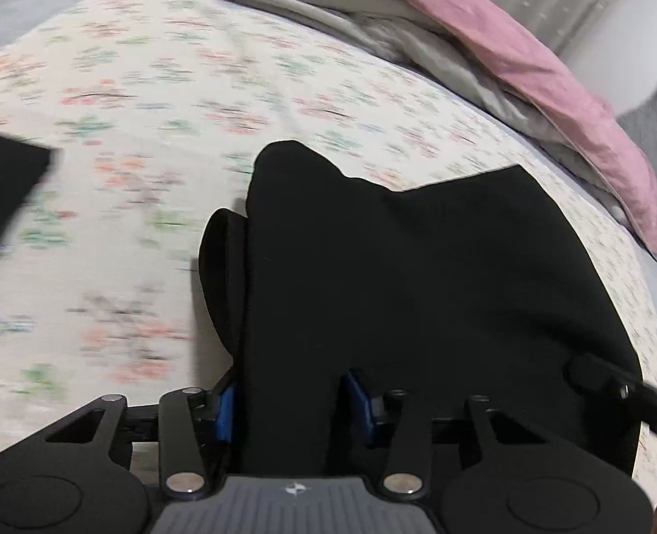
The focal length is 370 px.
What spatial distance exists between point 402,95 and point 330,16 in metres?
0.199

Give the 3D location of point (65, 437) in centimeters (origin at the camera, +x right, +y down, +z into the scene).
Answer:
(-6.3, 4.1, 6.4)

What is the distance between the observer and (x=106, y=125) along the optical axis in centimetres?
21.0

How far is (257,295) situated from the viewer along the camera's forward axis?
14.3cm

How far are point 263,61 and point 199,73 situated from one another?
83 millimetres

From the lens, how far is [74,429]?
68 millimetres

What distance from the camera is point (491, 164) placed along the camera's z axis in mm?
448

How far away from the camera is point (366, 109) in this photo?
371 millimetres

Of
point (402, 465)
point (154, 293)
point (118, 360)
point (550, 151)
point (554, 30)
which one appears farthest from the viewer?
point (554, 30)

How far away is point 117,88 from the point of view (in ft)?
0.776

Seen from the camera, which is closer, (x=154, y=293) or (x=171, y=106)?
(x=154, y=293)

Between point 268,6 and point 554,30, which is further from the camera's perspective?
point 554,30

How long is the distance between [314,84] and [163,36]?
17.4 cm

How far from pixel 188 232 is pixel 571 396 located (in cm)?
24.5

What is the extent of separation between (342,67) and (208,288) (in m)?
0.369

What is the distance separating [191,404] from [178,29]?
0.403 metres

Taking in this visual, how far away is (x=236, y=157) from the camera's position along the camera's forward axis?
0.245 metres

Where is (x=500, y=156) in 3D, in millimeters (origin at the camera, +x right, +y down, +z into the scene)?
(260, -168, 489)

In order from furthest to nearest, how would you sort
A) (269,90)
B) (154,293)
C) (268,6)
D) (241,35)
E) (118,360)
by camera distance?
(268,6)
(241,35)
(269,90)
(154,293)
(118,360)

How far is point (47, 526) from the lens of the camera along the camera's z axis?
3.2 cm

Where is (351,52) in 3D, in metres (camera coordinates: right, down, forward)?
(0.039, -0.314, 0.470)

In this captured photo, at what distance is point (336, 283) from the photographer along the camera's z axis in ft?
0.535

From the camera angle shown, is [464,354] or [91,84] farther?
[91,84]
